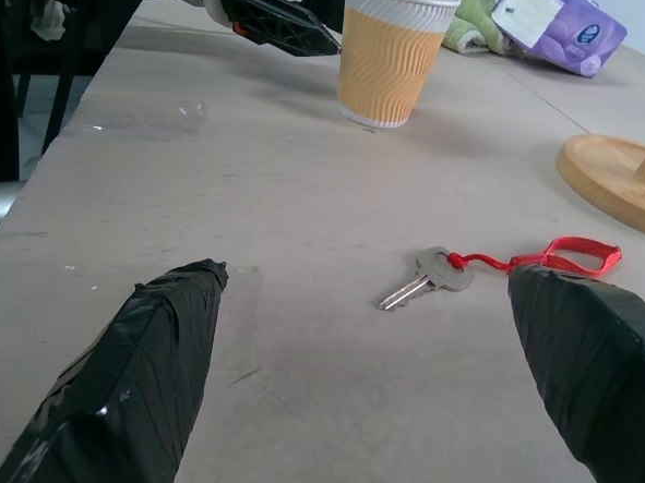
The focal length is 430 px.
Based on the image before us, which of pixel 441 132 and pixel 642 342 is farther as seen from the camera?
pixel 441 132

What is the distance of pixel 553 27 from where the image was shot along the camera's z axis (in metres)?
0.444

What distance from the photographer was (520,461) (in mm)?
132

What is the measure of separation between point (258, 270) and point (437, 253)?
84 mm

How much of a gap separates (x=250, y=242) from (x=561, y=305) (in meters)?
0.135

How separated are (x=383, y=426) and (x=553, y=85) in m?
0.452

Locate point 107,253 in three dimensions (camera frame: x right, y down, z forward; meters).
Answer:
(-0.087, 0.005, 0.173)

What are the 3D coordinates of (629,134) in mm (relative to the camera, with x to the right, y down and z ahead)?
(268, -94, 372)

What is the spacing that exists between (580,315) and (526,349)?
2.3cm

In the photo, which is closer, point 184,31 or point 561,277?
point 561,277

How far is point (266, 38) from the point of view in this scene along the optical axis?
12.65 inches

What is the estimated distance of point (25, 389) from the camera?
4.97 inches

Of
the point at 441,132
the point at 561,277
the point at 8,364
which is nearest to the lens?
the point at 561,277

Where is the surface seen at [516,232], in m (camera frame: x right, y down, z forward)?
(0.104, -0.005, 0.229)

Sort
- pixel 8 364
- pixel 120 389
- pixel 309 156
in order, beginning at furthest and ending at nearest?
pixel 309 156 → pixel 8 364 → pixel 120 389

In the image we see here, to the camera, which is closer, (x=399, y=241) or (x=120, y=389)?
(x=120, y=389)

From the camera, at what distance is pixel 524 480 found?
12.7 cm

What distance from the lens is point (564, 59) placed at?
47.6 centimetres

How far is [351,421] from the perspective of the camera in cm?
13.5

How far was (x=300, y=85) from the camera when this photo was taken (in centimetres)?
33.8

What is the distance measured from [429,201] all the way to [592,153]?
0.152 meters

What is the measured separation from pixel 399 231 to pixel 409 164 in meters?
0.074

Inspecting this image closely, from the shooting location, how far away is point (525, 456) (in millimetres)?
133
